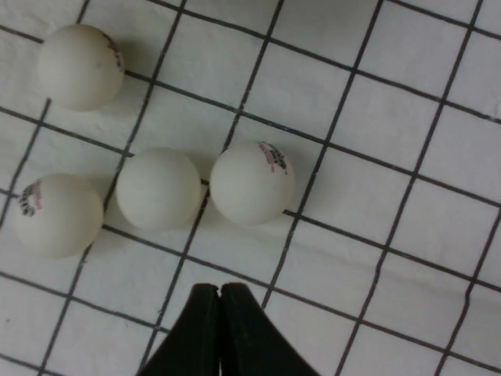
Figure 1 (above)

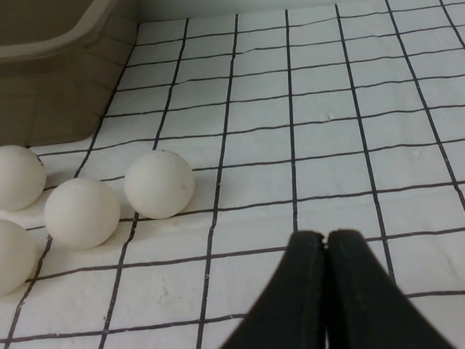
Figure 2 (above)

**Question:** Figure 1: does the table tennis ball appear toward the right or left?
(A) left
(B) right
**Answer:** (A) left

